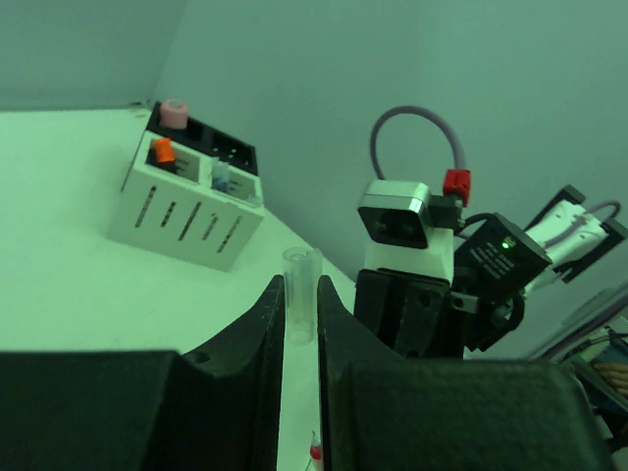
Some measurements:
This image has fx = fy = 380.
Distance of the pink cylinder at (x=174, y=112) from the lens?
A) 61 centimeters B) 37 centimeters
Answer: A
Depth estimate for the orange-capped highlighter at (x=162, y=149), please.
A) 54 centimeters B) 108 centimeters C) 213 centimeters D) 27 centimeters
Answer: A
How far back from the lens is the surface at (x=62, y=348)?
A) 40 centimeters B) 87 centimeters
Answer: A
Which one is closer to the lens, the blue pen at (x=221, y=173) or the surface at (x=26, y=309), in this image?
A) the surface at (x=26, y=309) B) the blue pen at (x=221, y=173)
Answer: A
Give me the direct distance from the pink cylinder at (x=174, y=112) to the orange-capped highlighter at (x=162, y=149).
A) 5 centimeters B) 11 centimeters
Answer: B
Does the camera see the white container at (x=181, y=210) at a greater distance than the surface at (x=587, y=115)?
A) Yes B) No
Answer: B
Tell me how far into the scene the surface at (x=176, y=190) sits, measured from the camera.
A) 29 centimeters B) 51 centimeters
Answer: B
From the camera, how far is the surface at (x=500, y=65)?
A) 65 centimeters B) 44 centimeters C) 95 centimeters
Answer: A
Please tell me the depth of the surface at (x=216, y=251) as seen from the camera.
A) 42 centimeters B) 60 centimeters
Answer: B
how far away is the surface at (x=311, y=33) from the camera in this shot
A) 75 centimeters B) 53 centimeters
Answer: A
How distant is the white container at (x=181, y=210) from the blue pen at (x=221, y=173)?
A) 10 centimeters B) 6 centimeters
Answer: A
